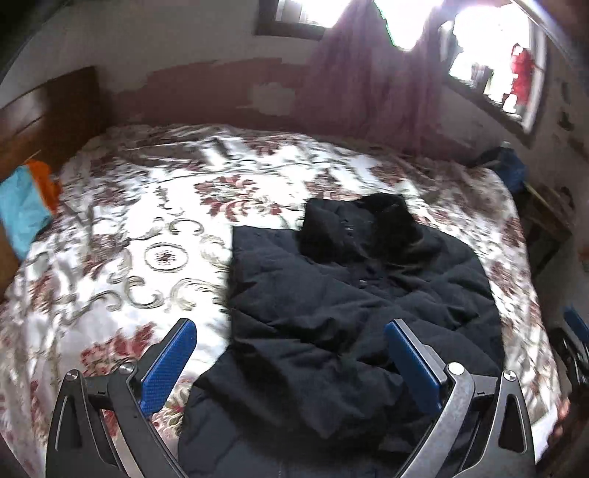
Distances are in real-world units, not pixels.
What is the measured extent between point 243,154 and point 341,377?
2.273 feet

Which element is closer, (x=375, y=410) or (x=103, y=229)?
(x=375, y=410)

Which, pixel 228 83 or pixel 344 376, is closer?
pixel 344 376

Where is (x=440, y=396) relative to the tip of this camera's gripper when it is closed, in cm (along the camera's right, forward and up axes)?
(5.3, -7.6, -1.6)

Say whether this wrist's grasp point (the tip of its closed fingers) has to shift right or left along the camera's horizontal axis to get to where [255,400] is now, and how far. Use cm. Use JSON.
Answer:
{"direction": "left", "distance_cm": 3.4}

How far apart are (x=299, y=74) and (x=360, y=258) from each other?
89.2 centimetres

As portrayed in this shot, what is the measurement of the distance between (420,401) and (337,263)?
31.2cm

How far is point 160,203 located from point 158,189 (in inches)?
2.20

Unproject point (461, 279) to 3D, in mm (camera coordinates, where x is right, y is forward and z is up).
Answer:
(286, 298, -44)

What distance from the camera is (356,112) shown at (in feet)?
2.719

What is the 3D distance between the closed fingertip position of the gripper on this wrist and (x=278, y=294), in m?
0.127

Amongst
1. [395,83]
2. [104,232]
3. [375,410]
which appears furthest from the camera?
[395,83]

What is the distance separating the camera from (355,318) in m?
0.244

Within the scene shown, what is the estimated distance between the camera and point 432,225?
45.1 cm

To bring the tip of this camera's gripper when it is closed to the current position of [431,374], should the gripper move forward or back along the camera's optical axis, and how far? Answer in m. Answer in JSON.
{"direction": "back", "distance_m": 0.068}

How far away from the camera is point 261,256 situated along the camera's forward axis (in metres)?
0.298

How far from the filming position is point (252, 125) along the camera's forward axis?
3.088 feet

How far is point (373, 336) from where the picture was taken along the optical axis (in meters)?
0.229

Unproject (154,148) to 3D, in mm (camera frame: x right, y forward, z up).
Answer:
(-512, 665, 394)

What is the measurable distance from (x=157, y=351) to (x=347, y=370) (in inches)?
7.58

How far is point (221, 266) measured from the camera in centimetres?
33.4

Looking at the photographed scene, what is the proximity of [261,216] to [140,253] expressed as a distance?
0.234 metres

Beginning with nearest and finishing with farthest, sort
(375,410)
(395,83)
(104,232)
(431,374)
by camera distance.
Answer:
(431,374) → (375,410) → (104,232) → (395,83)

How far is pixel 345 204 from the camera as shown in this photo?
1.508 feet

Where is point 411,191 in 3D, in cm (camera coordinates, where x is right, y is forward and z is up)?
(37.7, 61.2, 19.5)

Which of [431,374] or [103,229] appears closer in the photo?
[431,374]

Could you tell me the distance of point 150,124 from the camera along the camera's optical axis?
2.613ft
